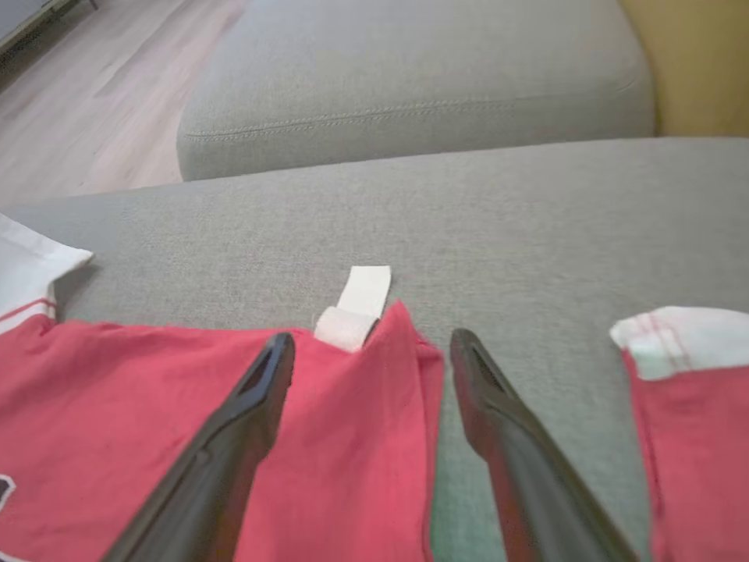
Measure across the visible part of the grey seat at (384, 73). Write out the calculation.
Actual size ≈ 49.8 cm
Opposite edges: (192, 92), (641, 50)
Size in pixels = √((641 − 192)² + (92 − 50)²) = 451 px
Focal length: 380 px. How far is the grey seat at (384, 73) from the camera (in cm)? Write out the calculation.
Depth = focal length × actual size ÷ size in pixels = 380 × 49.8 ÷ 451 = 42.0 cm
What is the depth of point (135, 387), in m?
0.194
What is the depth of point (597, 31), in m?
0.377
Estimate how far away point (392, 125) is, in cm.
39.1
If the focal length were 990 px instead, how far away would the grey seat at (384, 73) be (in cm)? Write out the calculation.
Depth = focal length × actual size ÷ size in pixels = 990 × 49.8 ÷ 451 = 109.3 cm
